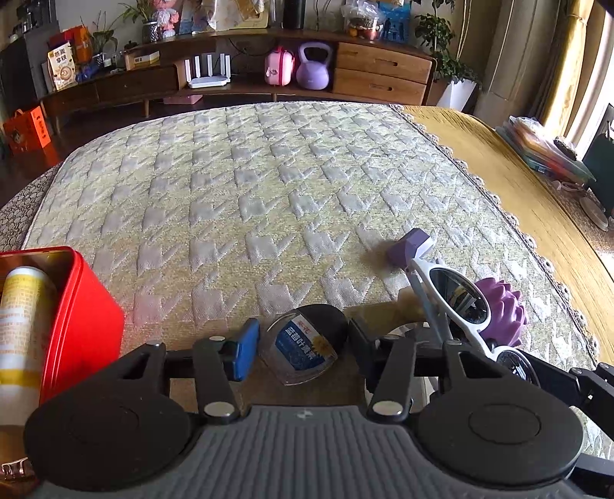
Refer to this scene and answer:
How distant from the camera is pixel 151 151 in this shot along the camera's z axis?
28.2 cm

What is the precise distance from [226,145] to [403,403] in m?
0.308

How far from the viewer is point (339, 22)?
4.050 ft

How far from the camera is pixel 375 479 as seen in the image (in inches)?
1.57

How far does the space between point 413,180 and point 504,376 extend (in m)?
0.253

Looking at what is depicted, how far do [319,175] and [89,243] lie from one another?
8.79 inches

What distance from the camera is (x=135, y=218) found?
0.220 m

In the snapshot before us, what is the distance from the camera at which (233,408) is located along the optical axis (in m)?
0.059

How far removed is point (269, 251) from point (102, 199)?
0.188 m

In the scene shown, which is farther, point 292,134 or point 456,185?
point 292,134

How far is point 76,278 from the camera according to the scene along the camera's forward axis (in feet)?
0.367

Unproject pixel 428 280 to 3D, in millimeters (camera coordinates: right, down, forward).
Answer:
(64, 13, 138)

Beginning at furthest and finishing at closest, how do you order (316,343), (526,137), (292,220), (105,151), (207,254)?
(526,137) → (105,151) → (292,220) → (207,254) → (316,343)

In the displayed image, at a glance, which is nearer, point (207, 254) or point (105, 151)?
point (207, 254)

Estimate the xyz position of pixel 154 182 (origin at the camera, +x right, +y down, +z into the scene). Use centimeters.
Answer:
(-14.9, -7.4, 25.2)

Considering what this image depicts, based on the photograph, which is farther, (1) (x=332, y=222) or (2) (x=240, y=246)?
(1) (x=332, y=222)

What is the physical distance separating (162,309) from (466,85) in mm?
1715

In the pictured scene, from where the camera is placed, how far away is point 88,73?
1.141 m

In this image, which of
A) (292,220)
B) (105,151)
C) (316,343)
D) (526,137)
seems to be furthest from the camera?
(526,137)

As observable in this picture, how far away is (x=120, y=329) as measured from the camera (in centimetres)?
15.3

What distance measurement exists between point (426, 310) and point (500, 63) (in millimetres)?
1734

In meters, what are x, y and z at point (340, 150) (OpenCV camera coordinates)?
(0.041, -0.118, 0.305)

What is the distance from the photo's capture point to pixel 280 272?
0.196 metres
